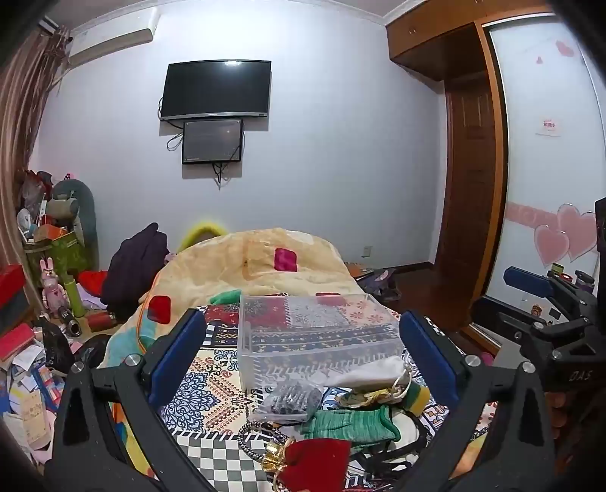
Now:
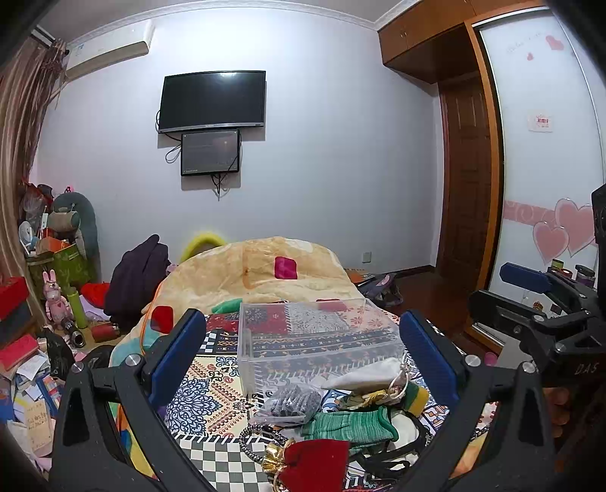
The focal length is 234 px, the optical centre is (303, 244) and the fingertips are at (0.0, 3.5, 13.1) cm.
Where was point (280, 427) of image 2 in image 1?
[279, 425]
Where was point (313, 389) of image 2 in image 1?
[314, 385]
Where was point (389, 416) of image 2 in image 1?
[390, 415]
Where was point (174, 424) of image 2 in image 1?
[171, 419]
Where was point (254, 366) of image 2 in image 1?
[253, 360]
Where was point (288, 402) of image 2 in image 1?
[289, 399]
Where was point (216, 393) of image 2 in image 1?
[214, 388]
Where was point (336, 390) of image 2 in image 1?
[336, 387]
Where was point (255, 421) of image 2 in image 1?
[254, 418]
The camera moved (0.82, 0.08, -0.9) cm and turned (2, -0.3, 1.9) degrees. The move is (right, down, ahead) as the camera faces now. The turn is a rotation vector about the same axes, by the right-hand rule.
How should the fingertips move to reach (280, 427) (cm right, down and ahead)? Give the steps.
Match in image 1: (279, 425)
Lens distortion: too large to triangulate
Depth by eye: about 22.4 cm
Right of the camera: about -2.9 cm
Down from the camera: about 23.0 cm
From the fingertips = (right, down, depth) - fingertips = (-2.9, 23.0, 22.4) - (0.0, 3.5, 13.1) = (-2.9, 19.5, 9.3) cm
Would the fingertips close on that exact spot? no
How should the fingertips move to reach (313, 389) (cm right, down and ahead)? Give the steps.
Match in image 1: (314, 385)
Lens distortion: too large to triangulate
Depth by eye: about 27.9 cm
Right of the camera: about 1.4 cm
Down from the camera: about 20.1 cm
From the fingertips = (right, down, depth) - fingertips = (1.4, 20.1, 27.9) - (0.0, 3.5, 13.1) = (1.4, 16.6, 14.8) cm
Would the fingertips close on that exact spot? no
